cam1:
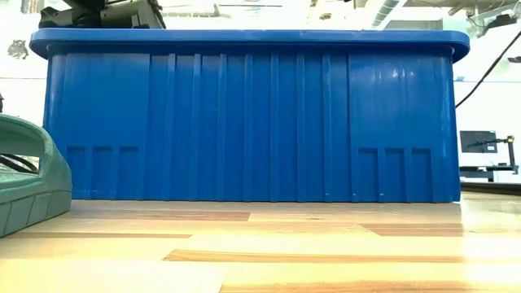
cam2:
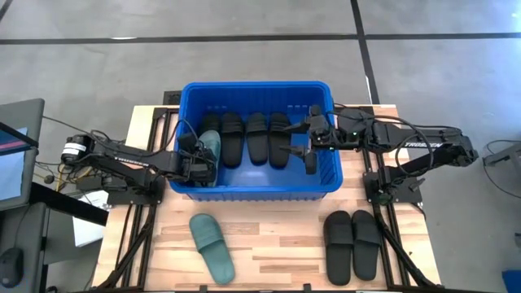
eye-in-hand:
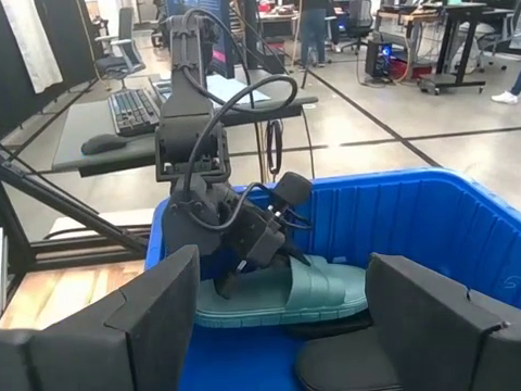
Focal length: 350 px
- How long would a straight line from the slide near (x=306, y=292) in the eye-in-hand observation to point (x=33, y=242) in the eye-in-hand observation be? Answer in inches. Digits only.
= 22.0
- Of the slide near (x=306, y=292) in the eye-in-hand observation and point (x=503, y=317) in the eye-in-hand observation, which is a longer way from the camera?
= slide near (x=306, y=292) in the eye-in-hand observation
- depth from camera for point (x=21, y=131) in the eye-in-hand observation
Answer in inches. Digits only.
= 136.6
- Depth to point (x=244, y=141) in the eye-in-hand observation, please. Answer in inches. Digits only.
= 126.3
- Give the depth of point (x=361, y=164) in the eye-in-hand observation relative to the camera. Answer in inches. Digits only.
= 110.7
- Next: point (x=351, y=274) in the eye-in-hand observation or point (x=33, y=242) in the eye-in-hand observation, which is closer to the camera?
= point (x=351, y=274) in the eye-in-hand observation
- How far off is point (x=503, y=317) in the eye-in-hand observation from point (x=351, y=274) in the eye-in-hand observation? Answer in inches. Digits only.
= 19.4
